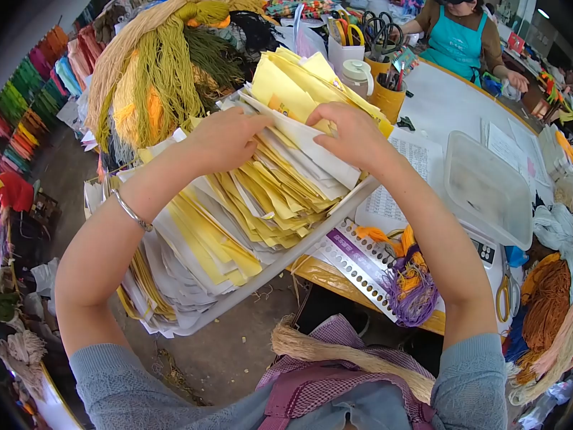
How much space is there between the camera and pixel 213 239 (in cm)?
29.8

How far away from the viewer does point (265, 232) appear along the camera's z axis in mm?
310

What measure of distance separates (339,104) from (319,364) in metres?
0.52

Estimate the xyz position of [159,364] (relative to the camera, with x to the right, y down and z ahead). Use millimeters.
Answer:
(-714, 824, 873)

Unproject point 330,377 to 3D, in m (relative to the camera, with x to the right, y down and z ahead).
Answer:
(0.068, 0.256, 0.275)

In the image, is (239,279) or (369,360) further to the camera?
(369,360)

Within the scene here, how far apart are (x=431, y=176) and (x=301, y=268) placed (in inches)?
14.65

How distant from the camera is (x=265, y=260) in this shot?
308 mm

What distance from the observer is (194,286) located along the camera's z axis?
0.939 feet

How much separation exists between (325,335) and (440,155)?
0.55 meters

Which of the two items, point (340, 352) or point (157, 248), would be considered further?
point (340, 352)

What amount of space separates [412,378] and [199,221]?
586 millimetres

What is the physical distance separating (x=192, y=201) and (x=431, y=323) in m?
0.48

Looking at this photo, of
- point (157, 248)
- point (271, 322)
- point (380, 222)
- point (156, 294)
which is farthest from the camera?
point (271, 322)

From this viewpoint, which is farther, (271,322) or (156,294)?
(271,322)

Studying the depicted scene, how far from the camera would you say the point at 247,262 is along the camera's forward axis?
291 millimetres

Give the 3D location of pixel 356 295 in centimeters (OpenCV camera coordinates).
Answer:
(12.7, 14.7, 37.1)

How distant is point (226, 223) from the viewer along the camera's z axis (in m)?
0.31

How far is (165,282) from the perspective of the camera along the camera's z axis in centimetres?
26.2

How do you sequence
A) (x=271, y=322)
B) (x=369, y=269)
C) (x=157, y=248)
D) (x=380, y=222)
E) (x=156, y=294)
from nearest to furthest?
(x=156, y=294) → (x=157, y=248) → (x=369, y=269) → (x=380, y=222) → (x=271, y=322)

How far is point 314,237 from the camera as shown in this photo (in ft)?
1.03

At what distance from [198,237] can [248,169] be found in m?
0.12

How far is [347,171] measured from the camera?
32.6 cm
